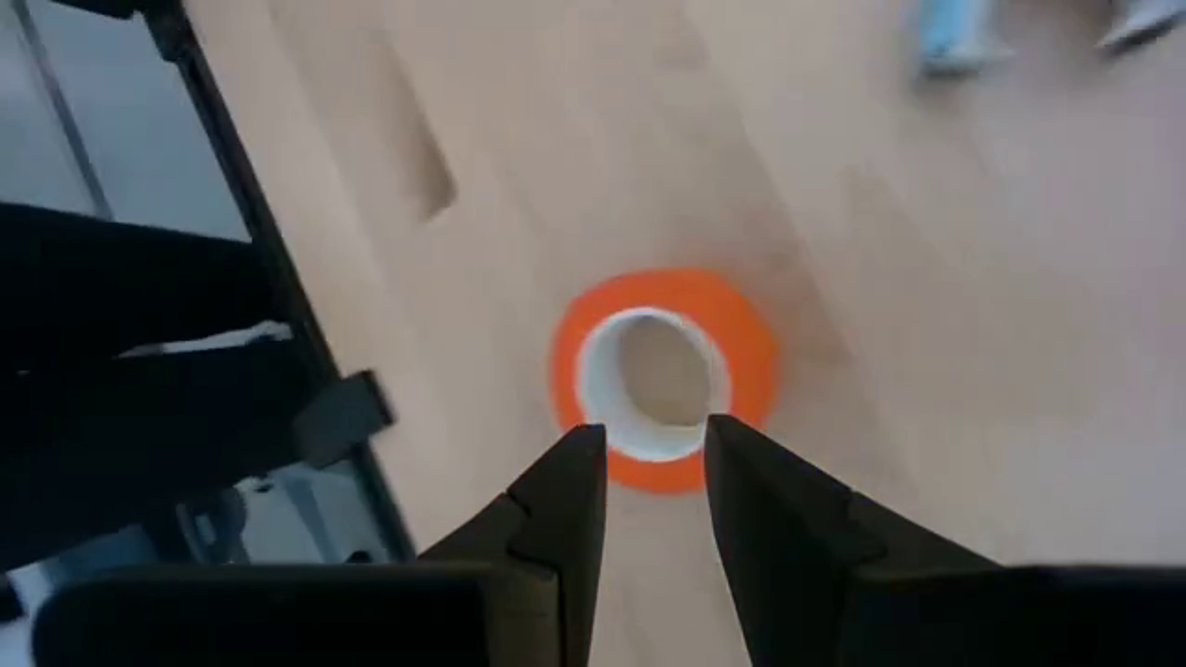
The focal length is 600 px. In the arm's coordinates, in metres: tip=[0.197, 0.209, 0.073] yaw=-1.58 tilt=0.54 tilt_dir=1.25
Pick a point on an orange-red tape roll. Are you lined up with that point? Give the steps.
Orange-red tape roll: pixel (686, 297)
Going straight down, the gripper lands at: (730, 378)
Error right in the image ≈ -0.013 m
Error up in the image ≈ 0.019 m
Image right, in the arm's axes = (cos(yaw), sin(yaw)) = (cos(-1.58), sin(-1.58)) = (-0.009, -1.000)
Image up, in the arm's axes = (-sin(yaw), cos(yaw)) = (1.000, -0.009)
Move = error right × image right + error up × image up = -0.013 × (-0.009, -1.000) + 0.019 × (1.000, -0.009) = (0.019, 0.013) m
Target = tip + move = (0.197, 0.209) + (0.019, 0.013) = (0.216, 0.222) m
Distance to move = √(0.019² + 0.013²) = 0.023 m
Lined up (within 0.02 m)? 0.023 ≥ 0.02, so no
